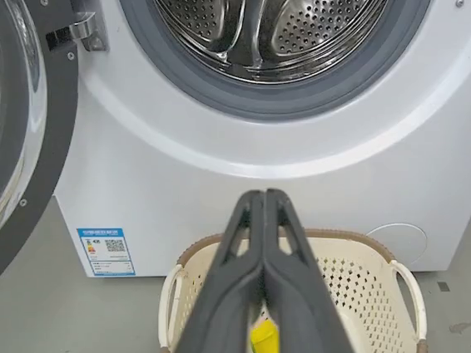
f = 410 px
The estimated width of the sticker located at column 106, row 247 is 7.1 cm.
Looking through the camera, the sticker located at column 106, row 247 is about 63.1 cm away.
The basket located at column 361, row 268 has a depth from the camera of 59.6 cm.
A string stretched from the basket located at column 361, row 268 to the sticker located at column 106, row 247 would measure 39.2 cm.
